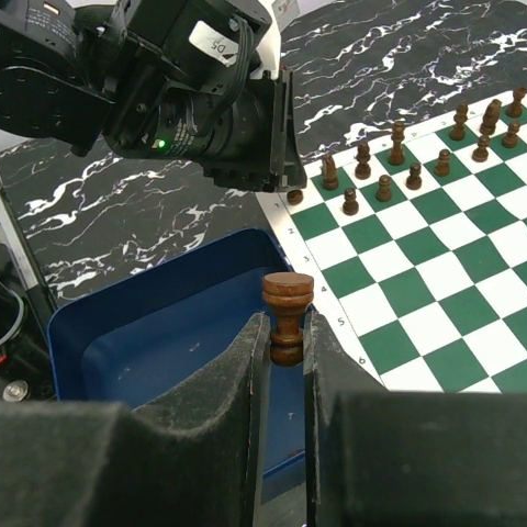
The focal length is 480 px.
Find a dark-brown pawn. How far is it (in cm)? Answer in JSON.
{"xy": [287, 286], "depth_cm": 13.7}
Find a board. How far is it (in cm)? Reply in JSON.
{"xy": [523, 279], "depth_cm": 40.2}
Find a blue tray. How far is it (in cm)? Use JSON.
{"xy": [142, 332], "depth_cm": 40.5}
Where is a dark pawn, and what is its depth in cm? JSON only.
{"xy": [351, 205], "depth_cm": 45.5}
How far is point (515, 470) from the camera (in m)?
0.031
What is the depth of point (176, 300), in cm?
41.4
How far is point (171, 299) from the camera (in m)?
0.412
